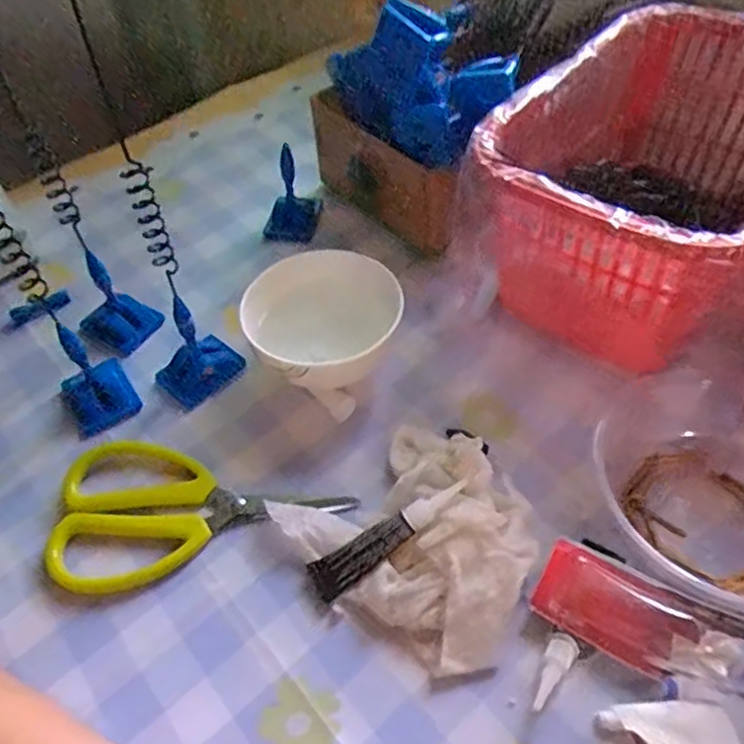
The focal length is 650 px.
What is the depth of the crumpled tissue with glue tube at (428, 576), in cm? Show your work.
Edge pixels: (268, 502), (494, 666)
Physical size ≈ 13.1 cm
Size in the image = √((494 - 268)² + (666 - 502)²) = 279 px
Distance = focal length · physical size / size in the image = 650 · 13.1 / 279 = 30.5 cm
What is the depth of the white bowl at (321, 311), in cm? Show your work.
Edge pixels: (238, 315), (402, 315)
Physical size ≈ 9.3 cm
Size in the image = 402 - 238 = 164 px
Distance = focal length · physical size / size in the image = 650 · 9.3 / 164 = 36.9 cm
